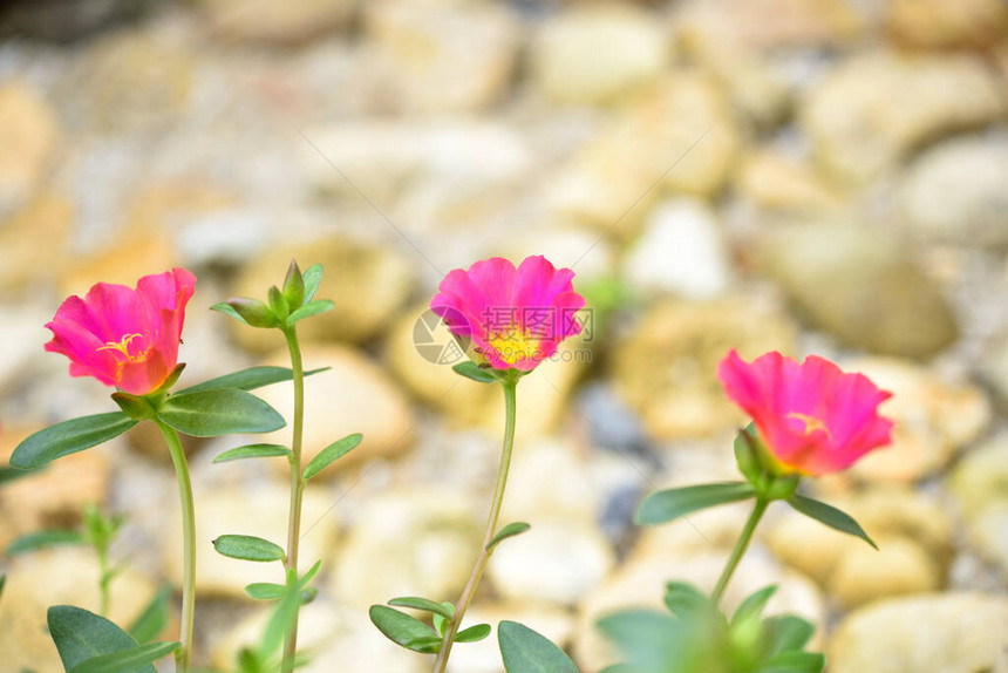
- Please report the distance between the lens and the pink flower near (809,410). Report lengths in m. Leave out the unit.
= 0.21
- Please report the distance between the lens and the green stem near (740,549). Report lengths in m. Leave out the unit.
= 0.20
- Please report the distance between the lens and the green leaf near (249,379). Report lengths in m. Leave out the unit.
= 0.22
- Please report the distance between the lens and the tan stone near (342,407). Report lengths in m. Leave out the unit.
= 0.44
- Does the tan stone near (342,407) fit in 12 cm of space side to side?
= yep
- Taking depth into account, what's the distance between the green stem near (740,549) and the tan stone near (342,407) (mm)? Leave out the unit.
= 252
